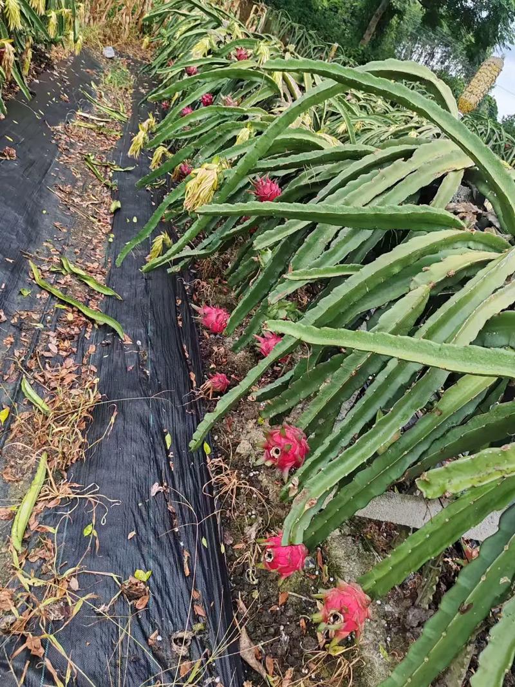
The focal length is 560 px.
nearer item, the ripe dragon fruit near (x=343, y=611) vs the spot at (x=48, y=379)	the ripe dragon fruit near (x=343, y=611)
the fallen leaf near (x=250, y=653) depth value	39 inches
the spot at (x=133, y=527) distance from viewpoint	41 inches
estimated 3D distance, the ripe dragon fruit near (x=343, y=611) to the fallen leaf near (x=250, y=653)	9 inches
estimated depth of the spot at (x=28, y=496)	40 inches
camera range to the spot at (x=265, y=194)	54 inches
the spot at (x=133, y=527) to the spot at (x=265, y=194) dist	32 inches
